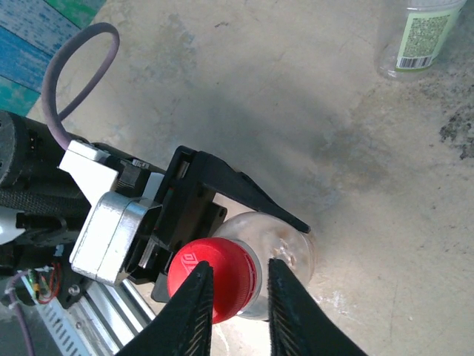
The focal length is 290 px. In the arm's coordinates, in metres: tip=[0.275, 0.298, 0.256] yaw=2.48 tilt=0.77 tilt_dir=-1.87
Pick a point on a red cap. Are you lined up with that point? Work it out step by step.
Red cap: at (235, 283)
Spot straight below the gripper: (250, 272)
Gap right in the image ≈ -0.005 m
Gap up in the image ≈ -0.004 m
Image right, in the arm's axes = (cos(yaw), sin(yaw)) = (cos(2.48), sin(2.48)) = (-0.789, 0.614)
Image up, in the arm's axes = (-sin(yaw), cos(yaw)) = (-0.614, -0.789)
Move = gap right × image right + gap up × image up = -0.005 × (-0.789, 0.614) + (-0.004) × (-0.614, -0.789) = (0.006, 0.000) m
Target = tip + move = (0.275, 0.298) + (0.006, 0.000) = (0.281, 0.298) m
Distance to move = √(0.006² + 0.000²) = 0.006 m
Lined up (within 0.02 m)? 0.006 < 0.02, so yes
